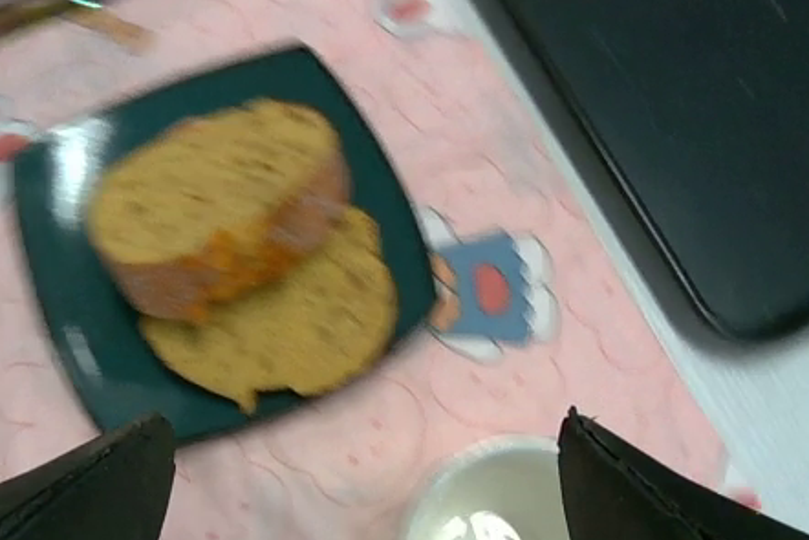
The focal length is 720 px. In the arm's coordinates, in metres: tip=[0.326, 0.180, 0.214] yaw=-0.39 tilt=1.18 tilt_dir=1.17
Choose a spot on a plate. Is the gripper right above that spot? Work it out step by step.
Plate: at (121, 381)
Spot straight below the gripper: (368, 508)
Error right in the image ≈ -0.118 m
Error up in the image ≈ 0.055 m
Image right, in the arm's axes = (cos(yaw), sin(yaw)) = (cos(-0.39), sin(-0.39)) = (0.925, -0.380)
Image up, in the arm's axes = (-sin(yaw), cos(yaw)) = (0.380, 0.925)
Move = error right × image right + error up × image up = -0.118 × (0.925, -0.380) + 0.055 × (0.380, 0.925) = (-0.088, 0.096) m
New position = tip + move = (0.326, 0.180) + (-0.088, 0.096) = (0.238, 0.276) m
Length of the move = √((-0.088)² + 0.096²) = 0.130 m
Lined up (within 0.02 m)? 0.130 ≥ 0.02, so no
